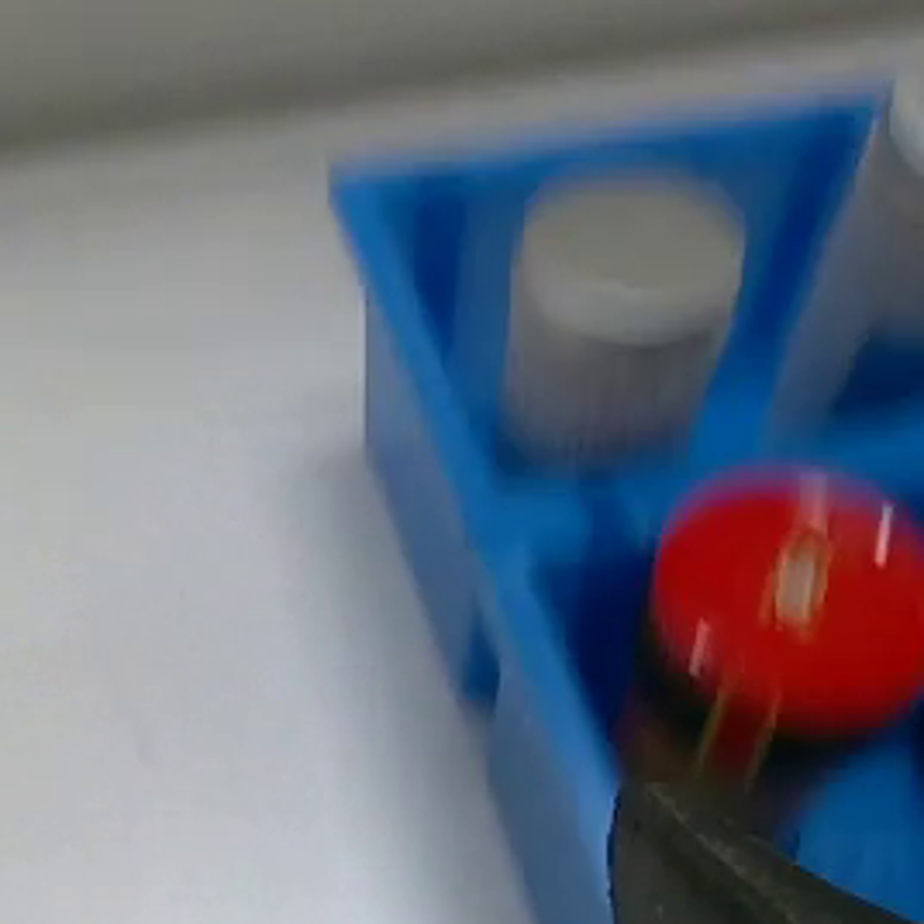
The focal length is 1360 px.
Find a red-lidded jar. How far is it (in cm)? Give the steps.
Location: (798, 591)
Edge pixels: (648, 591), (917, 698)
Apparent size = sqrt((917 - 648)^2 + (698 - 591)^2) = 289 px
Physical size ≈ 6.2 cm
Distance = focal length * physical size / apparent size = 1360 * 6.2 / 289 = 29.2 cm
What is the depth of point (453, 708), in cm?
45.0
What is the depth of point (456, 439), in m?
0.37
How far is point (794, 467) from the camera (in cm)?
35.8
